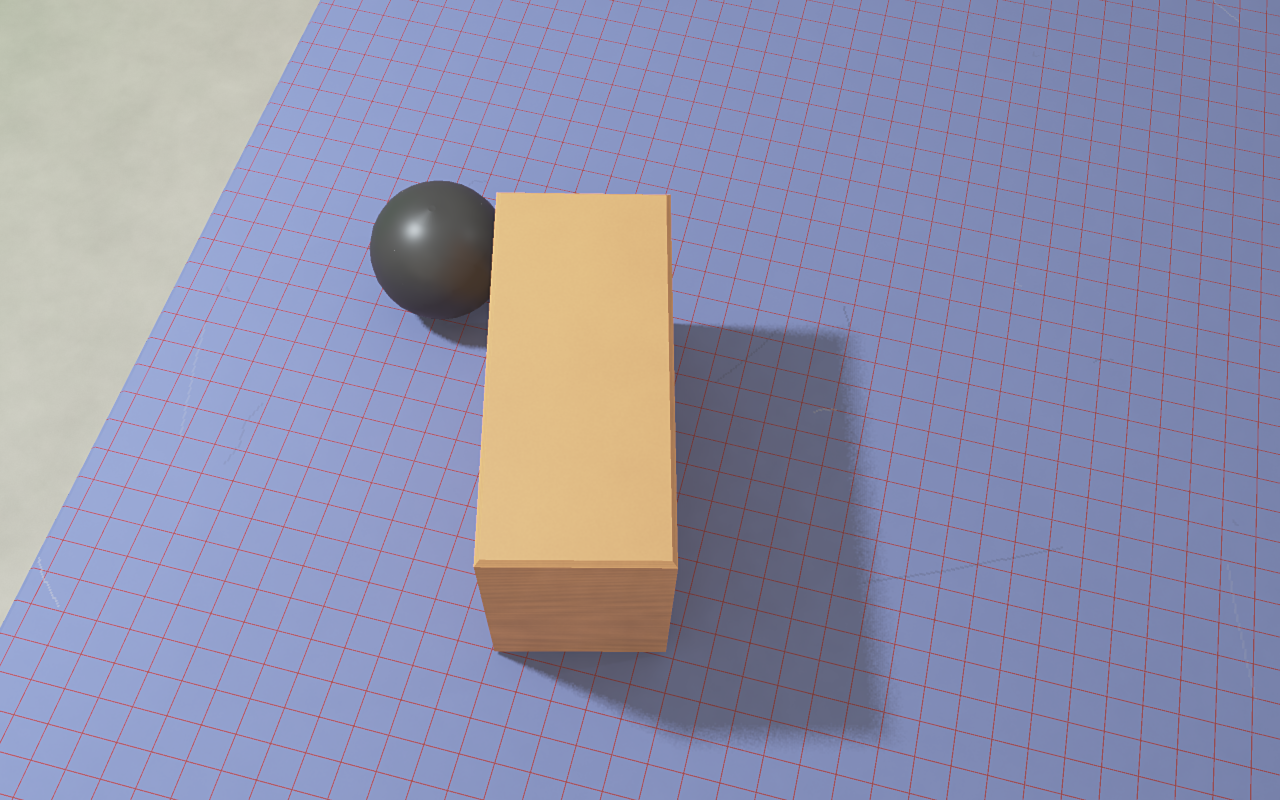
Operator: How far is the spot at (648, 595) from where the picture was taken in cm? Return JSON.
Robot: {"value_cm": 32.6}
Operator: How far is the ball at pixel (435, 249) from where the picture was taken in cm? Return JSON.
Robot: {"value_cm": 38.6}
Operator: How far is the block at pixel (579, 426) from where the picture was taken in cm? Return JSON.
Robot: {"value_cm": 32.5}
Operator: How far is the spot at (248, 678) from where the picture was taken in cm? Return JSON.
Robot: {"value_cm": 36.3}
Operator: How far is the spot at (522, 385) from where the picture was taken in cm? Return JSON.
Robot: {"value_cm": 33.0}
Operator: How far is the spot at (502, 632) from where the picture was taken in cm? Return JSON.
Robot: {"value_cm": 35.2}
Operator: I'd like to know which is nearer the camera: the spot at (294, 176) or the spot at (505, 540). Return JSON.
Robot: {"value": "spot at (505, 540)"}
